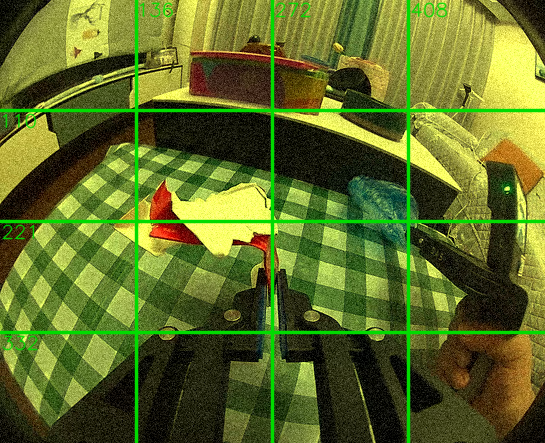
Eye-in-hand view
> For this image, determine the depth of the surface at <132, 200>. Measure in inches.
Roughly 9.5 in from the viewpoint.
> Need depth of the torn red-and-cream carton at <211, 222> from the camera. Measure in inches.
It's roughly 3.4 in from the lens.
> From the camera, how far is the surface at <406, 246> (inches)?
Maybe 8.8 in.
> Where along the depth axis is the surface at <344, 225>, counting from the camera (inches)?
11.0 in or so.
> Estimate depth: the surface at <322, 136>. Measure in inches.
It's 11.1 in away.
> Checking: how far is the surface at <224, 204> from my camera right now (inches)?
4.0 in from the camera.
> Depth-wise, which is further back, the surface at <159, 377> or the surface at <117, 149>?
It would be the surface at <117, 149>.
